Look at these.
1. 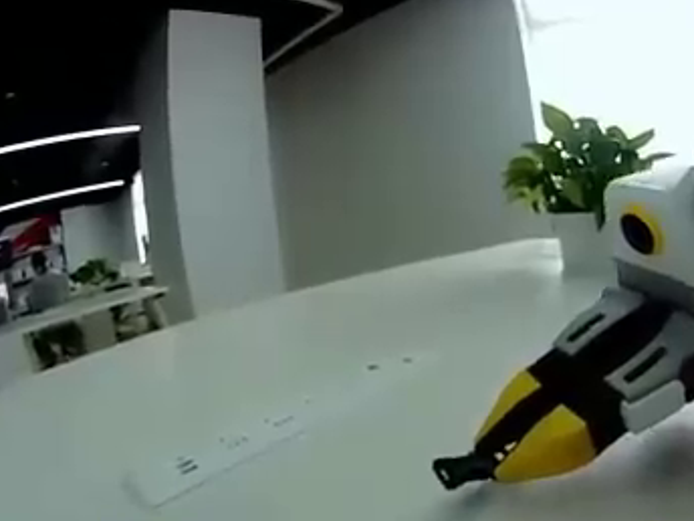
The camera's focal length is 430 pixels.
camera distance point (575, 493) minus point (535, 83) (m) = -1.97
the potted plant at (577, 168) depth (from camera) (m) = 0.74
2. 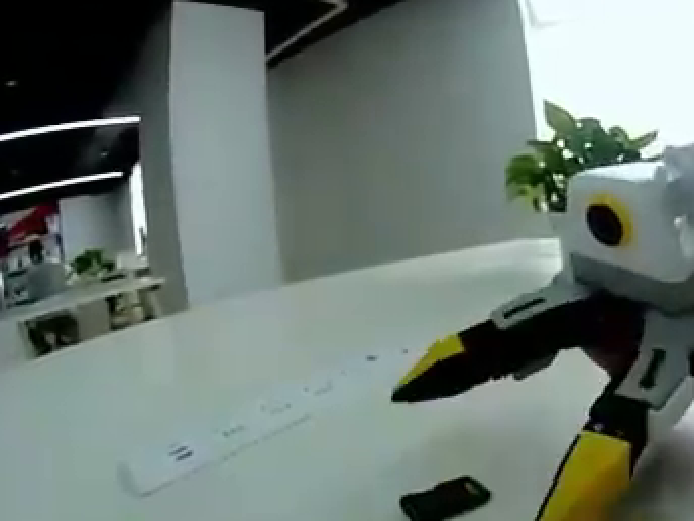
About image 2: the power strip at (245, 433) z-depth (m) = 0.28
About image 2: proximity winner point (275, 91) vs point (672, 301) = point (672, 301)
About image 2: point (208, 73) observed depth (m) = 2.41
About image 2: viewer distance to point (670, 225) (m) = 0.15
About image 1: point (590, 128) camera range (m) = 0.82
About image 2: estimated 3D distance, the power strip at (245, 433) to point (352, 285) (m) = 0.61
